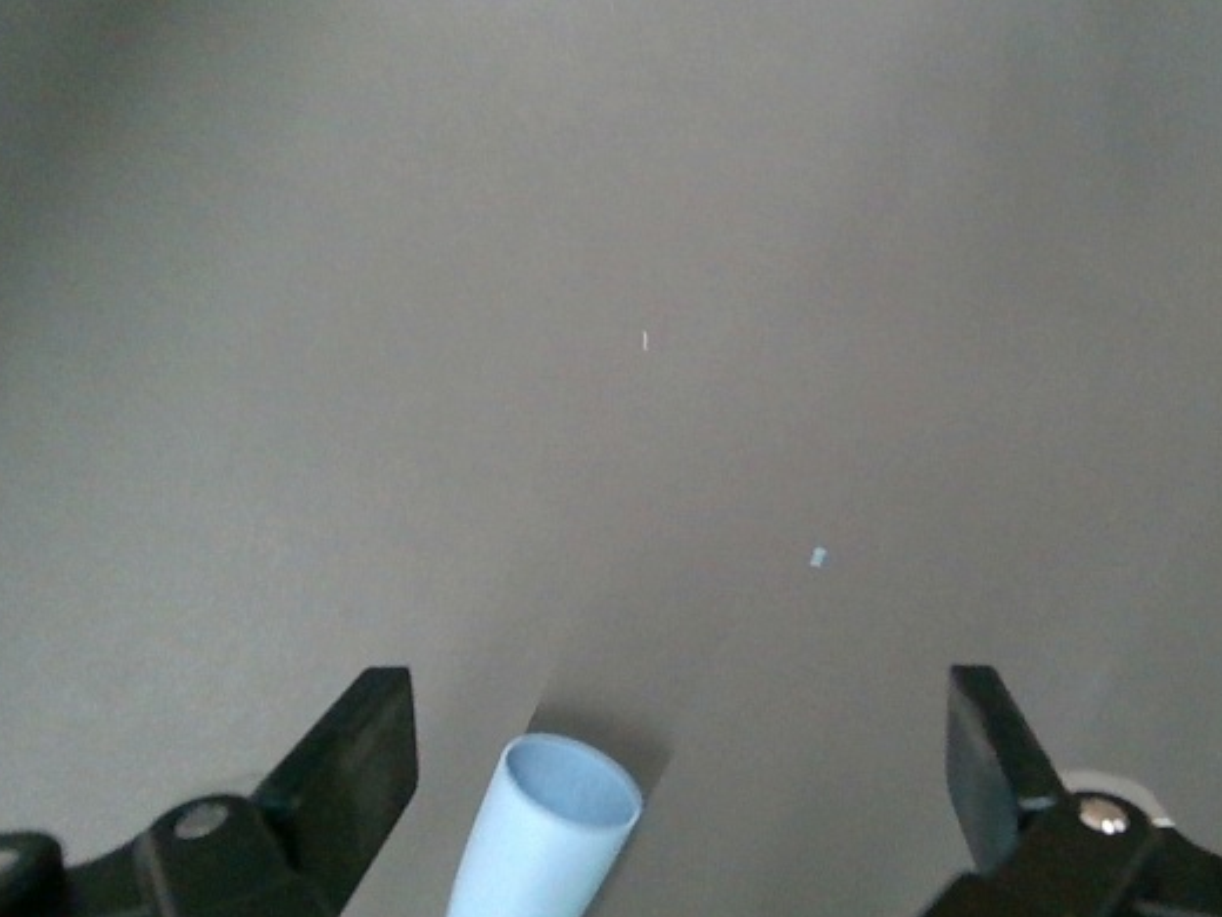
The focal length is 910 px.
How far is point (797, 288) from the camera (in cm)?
52.2
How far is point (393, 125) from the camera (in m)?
0.484
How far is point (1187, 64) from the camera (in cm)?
55.9
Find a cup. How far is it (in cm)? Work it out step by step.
Position in the image: (536, 842)
Edges: (473, 824), (606, 877)
Size in the image = √((606 − 473)² + (877 − 824)²) = 143 px
Actual size ≈ 7.4 cm
Depth = focal length × actual size ÷ size in the image = 910 × 7.4 ÷ 143 = 47.1 cm
